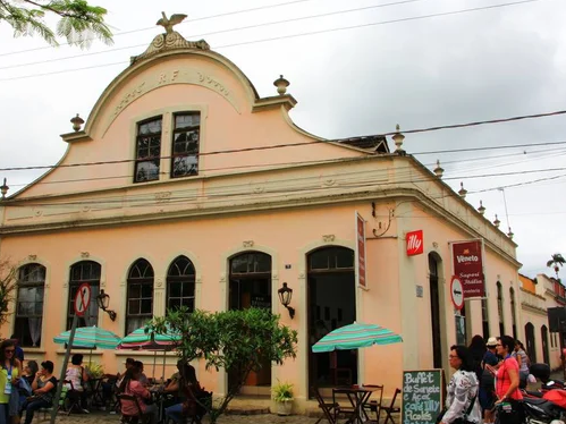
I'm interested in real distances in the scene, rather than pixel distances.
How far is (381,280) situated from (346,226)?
153 cm

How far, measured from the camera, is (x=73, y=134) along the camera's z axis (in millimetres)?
18567

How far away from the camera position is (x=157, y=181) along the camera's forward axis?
54.8 feet

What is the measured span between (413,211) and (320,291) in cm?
456

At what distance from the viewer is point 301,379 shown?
45.0 ft

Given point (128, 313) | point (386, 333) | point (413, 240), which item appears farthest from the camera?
point (128, 313)

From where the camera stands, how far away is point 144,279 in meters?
16.4

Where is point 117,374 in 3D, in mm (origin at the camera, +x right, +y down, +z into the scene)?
(-4222, 4149, 15176)

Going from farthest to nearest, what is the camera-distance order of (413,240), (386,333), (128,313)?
(128,313) → (413,240) → (386,333)

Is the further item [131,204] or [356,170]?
[131,204]

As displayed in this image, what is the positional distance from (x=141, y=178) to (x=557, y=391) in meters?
12.1

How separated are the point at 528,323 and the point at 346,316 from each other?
1226 centimetres

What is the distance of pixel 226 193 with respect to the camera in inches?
620

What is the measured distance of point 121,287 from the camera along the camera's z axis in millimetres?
16497

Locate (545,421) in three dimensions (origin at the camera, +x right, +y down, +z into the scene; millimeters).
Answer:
(3869, 3091, 8890)

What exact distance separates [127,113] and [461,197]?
1051 centimetres

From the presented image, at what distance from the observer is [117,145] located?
1792 centimetres

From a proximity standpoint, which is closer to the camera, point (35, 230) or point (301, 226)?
point (301, 226)

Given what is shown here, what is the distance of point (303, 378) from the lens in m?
13.7

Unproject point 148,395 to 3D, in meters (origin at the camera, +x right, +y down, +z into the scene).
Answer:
(-2.41, 3.27, 10.63)

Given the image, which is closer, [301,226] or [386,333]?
[386,333]

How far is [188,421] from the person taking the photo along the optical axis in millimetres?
12336

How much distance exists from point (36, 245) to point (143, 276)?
420 cm
